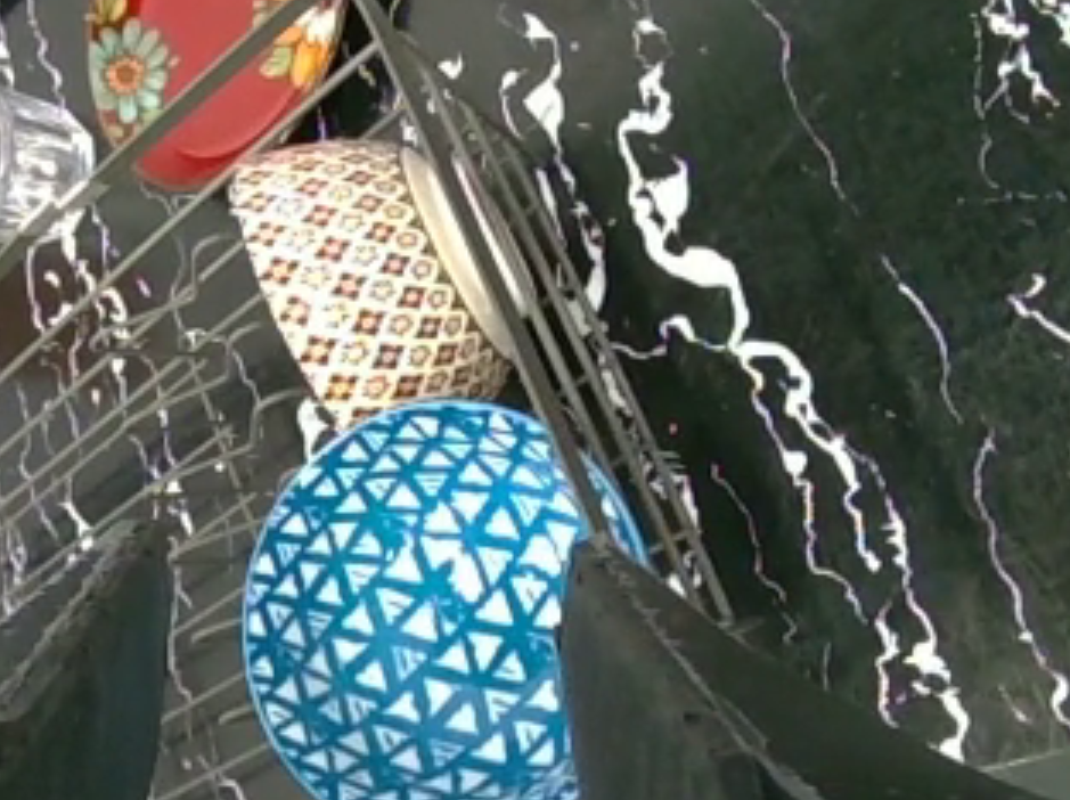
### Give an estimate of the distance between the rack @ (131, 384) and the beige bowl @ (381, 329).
26.6 centimetres

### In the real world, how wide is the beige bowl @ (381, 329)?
5.2 centimetres

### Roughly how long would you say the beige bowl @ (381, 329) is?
8.5 centimetres

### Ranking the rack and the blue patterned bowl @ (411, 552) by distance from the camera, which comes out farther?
the rack

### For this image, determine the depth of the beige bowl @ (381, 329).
38.1 centimetres

